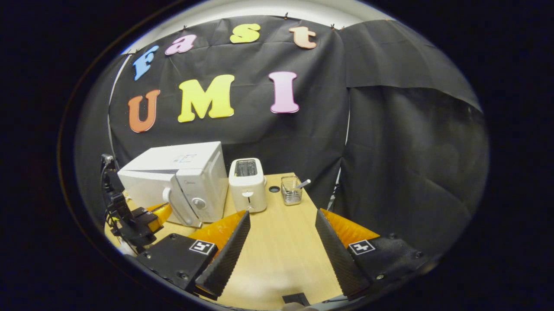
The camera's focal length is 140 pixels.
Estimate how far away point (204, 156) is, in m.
0.418
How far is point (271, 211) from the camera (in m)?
0.495
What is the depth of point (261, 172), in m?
0.493
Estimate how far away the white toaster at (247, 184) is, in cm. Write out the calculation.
Real size ~ 12.0 cm
Edge pixels: (229, 186), (265, 184)
Size in the image = sqrt((265 - 229)**2 + (186 - 184)**2) = 36 px
Depth = focal length * real size / size in the image = 140 * 12.0 / 36 = 46.7 cm
